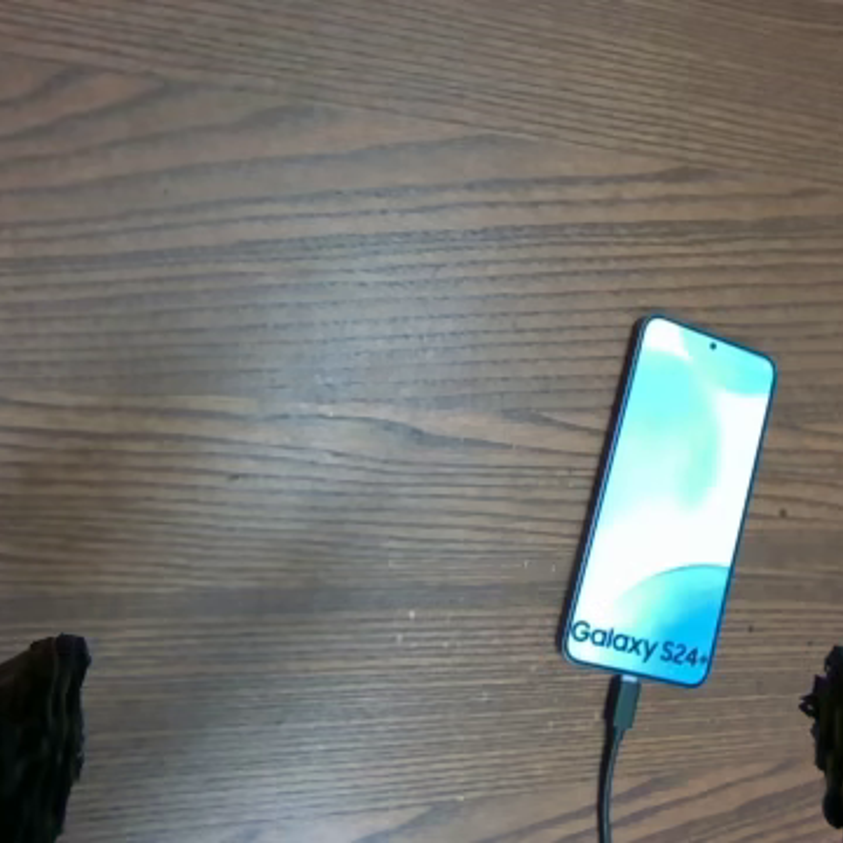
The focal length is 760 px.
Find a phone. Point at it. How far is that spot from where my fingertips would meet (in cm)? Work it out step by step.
Where the fingertips would meet: at (457, 692), depth ~ 9.5 cm
Phone: at (668, 506), depth ~ 33.9 cm
Forward = object depth - fingertip depth = 33.9 - 9.5 = 24.4 cm
Right of the fingertips ~ 9.1 cm
Down from the fingertips ~ 0.4 cm
Straight-line distance = sqrt(forward**2 + right**2 + down**2) = sqrt(24.4**2 + 9.1**2 + 0.4**2) = 26.0 cm
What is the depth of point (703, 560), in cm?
34.3
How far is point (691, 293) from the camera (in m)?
0.357
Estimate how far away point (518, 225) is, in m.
0.330
